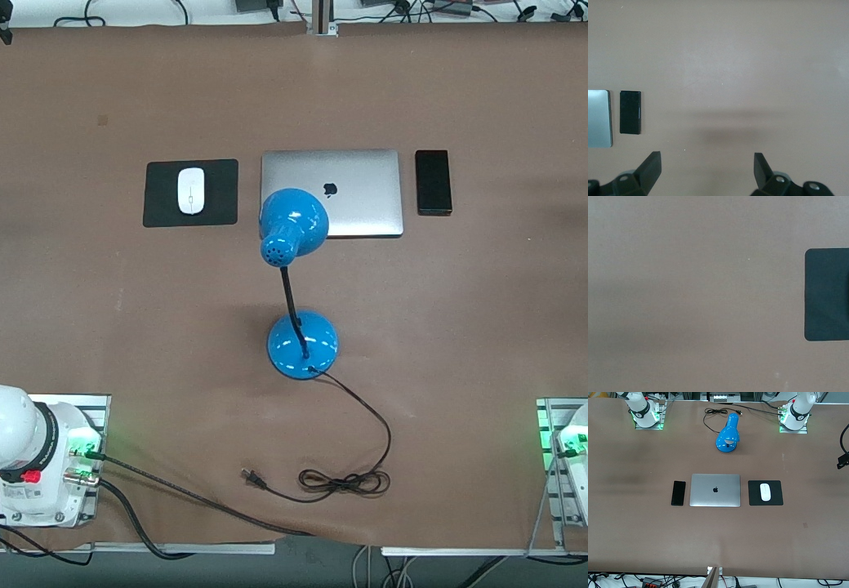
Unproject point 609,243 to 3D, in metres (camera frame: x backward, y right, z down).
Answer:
(-0.555, -0.183, -0.086)

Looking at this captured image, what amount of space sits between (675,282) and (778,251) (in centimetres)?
18.4

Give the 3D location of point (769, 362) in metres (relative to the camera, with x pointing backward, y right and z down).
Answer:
(-0.583, 0.091, 0.121)

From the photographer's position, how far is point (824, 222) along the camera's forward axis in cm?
53.0

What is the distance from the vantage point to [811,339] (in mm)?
571

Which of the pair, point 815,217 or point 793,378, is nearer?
point 815,217

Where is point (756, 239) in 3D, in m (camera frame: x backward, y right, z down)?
(-0.541, 0.065, -0.092)

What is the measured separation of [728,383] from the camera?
59.4cm

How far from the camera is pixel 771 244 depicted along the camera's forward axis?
0.541m

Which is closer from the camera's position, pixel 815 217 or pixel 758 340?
pixel 815 217

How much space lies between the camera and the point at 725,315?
1.869 ft

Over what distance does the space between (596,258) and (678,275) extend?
14.1cm

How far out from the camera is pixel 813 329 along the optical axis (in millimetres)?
567

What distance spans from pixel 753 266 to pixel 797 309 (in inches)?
4.25

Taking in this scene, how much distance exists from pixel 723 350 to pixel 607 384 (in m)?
0.219

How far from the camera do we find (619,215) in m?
0.544

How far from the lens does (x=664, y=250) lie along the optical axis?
552 millimetres

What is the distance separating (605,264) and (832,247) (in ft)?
1.267

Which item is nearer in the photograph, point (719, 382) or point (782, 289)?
point (782, 289)

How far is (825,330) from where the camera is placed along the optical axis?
56.6 cm

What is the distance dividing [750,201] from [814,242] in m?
0.127
